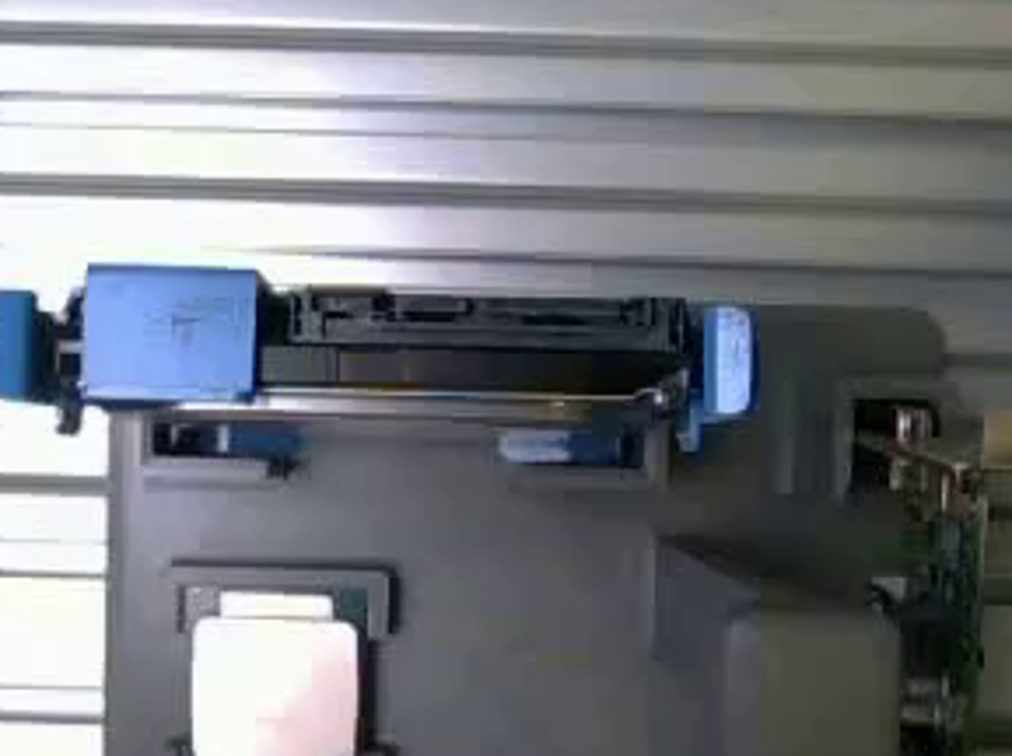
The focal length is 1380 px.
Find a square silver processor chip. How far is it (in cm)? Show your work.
Position in the image: (271, 677)
Edge pixels: (190, 701), (358, 701)
Apparent size = 358 - 190 = 168 px
Actual size ~ 4.3 cm
Distance from the camera = focal length * actual size / apparent size = 1380 * 4.3 / 168 = 35.3 cm
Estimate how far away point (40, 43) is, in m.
0.368
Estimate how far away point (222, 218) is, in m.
0.368
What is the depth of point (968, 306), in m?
0.364
